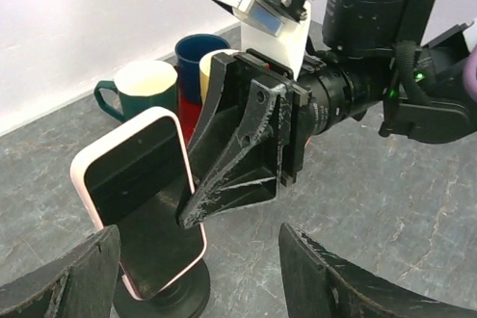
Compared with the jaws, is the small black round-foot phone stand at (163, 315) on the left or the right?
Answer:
Confirmed: left.
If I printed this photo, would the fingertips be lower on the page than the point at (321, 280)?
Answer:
No.
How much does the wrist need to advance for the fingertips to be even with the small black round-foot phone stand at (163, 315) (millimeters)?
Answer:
Approximately 68 mm.
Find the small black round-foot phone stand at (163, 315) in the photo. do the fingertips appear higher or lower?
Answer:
In the photo, the fingertips appear higher than the small black round-foot phone stand at (163, 315).
